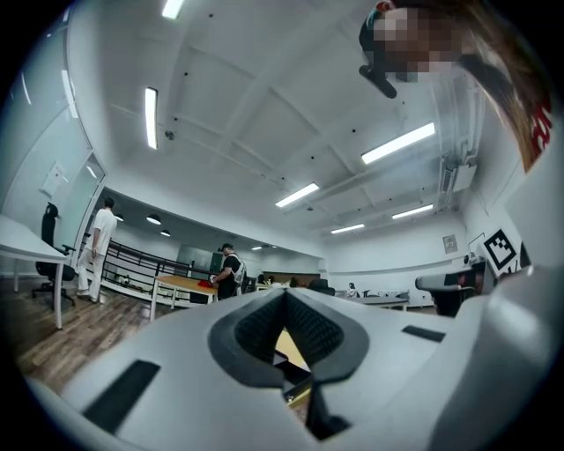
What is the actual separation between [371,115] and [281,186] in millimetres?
2275

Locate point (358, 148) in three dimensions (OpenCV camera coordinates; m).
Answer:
(1.554, -1.598, 2.341)

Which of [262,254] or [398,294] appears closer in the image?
[398,294]

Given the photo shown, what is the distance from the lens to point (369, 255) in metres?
4.707

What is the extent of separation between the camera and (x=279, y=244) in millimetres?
4516

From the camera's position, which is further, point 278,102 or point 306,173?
point 306,173

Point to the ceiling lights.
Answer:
[399, 144]

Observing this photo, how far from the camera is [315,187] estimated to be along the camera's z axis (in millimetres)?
2449

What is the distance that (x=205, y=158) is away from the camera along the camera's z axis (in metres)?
3.007

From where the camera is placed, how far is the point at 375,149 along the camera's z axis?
151.9 centimetres

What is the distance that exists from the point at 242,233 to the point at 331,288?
9.104ft

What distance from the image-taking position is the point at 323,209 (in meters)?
4.182

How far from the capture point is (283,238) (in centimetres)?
468.5

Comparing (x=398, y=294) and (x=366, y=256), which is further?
(x=366, y=256)

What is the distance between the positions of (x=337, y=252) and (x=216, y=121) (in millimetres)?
6183

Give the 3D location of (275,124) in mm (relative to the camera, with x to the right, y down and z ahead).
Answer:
(-162, -1960, 2235)

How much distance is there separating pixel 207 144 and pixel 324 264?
611.9 centimetres

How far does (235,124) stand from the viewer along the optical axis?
221.9cm
